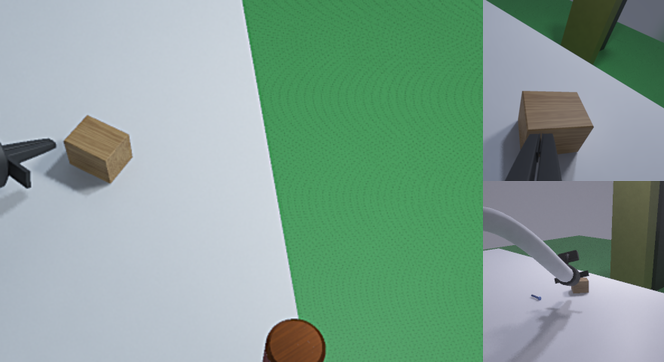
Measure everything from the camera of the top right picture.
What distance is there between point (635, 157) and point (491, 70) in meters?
0.24

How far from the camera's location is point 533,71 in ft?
0.88

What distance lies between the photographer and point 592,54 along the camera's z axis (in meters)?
1.52

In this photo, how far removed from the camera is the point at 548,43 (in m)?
0.38

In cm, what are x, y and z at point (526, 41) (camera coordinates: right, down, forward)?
(-10.8, -11.2, 34.7)

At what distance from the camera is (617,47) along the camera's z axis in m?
2.72

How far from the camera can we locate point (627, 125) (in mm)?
240

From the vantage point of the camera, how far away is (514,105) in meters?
0.20

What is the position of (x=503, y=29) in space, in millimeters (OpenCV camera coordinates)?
(-166, -144, 357)

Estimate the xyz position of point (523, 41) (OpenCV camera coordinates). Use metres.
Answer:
(-0.113, -0.109, 0.341)

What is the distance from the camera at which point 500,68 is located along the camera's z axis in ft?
0.81

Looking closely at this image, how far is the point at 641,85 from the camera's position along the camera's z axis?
6.271 feet

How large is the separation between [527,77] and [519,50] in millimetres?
89

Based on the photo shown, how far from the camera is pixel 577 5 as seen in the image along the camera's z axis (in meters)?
1.41
